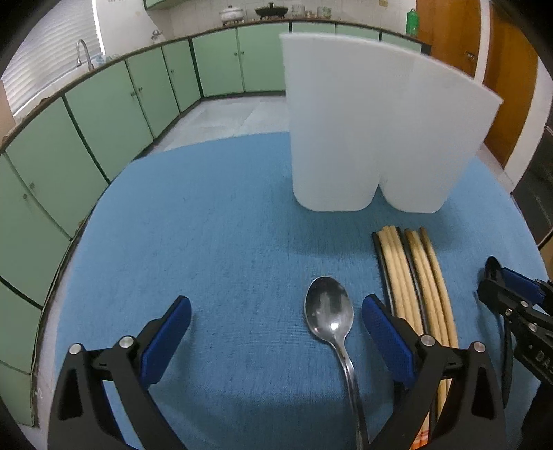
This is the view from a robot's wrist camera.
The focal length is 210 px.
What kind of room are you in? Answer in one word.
Kitchen
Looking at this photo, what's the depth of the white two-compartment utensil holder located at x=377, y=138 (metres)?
0.092 m.
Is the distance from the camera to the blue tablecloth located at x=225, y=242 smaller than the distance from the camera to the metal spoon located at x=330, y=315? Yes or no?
No.
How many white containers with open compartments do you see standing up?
Just one
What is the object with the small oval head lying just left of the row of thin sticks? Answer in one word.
Spoon
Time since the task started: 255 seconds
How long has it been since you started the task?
It has been 255 seconds since I started the task.
